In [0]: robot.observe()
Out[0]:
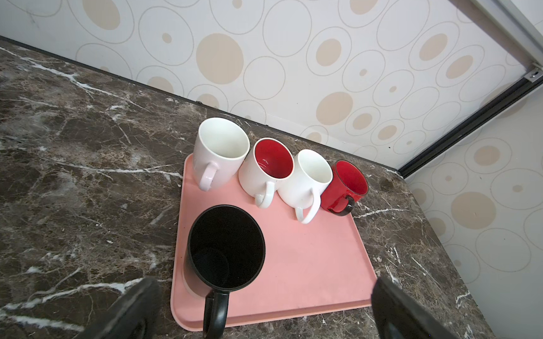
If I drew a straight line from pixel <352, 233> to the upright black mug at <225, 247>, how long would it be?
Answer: Estimated: 307mm.
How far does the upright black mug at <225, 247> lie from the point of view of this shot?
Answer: That's 304mm.
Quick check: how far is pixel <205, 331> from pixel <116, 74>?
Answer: Roughly 512mm.
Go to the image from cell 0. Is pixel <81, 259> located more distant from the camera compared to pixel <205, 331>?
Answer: Yes.
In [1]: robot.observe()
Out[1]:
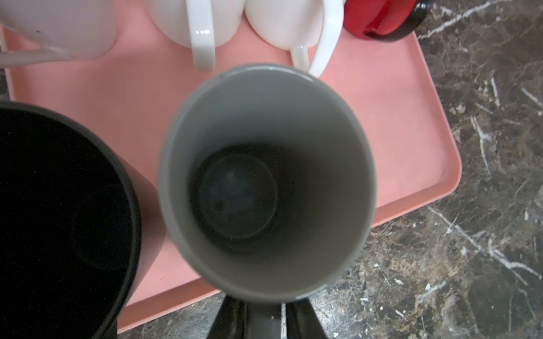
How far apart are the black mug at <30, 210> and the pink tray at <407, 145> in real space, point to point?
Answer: Somewhere around 314mm.
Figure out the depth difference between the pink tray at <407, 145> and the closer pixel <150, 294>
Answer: Close to 81mm.
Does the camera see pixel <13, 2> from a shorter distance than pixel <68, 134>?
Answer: No.
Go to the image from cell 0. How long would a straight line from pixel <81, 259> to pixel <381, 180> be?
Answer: Best guess: 736mm.
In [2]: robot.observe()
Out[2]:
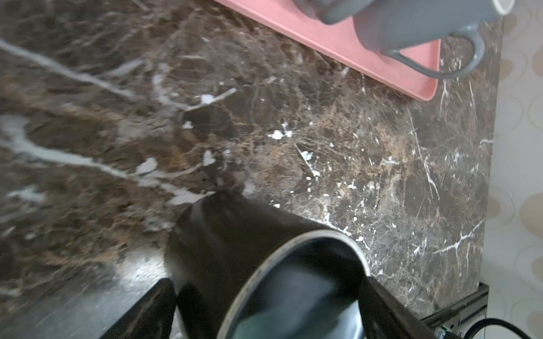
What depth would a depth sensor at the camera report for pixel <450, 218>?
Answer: Maybe 397mm.
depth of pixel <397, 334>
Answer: The depth is 69mm.
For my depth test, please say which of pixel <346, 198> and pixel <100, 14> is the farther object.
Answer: Pixel <346, 198> is further.
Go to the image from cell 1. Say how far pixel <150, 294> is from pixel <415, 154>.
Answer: I'd say 281mm.
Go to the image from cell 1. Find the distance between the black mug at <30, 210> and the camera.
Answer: Approximately 115mm.
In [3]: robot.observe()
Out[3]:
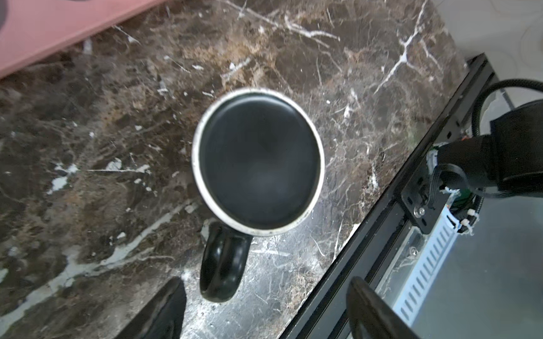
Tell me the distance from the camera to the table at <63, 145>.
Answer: Somewhere near 158mm.
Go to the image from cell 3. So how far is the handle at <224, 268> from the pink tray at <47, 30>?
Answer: It comes to 222mm.
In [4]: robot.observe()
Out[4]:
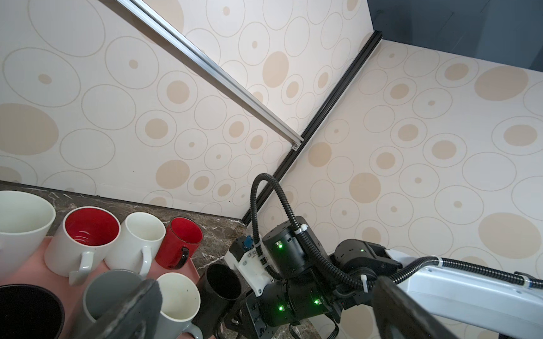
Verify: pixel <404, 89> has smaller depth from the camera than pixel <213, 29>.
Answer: No.
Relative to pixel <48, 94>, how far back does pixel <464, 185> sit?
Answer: Roughly 210mm.
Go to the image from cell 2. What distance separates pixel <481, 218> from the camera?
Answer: Depth: 492mm.
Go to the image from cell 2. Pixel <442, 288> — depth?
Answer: That's 389mm.
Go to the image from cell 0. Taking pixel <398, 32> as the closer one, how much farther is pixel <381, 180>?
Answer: By about 214mm.
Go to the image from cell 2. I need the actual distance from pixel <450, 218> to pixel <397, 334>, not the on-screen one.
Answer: 437mm or so.
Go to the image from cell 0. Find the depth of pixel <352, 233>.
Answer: Maybe 483mm.
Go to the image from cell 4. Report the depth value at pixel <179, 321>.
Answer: It's about 306mm away.
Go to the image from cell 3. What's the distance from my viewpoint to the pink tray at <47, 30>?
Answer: I'd estimate 163mm.
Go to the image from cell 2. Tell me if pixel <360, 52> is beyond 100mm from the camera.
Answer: Yes.
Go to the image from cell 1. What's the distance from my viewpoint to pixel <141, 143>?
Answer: 169mm.
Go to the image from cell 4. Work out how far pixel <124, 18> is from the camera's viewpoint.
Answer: Somewhere near 420mm.
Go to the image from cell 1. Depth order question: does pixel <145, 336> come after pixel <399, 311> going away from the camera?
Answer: No.
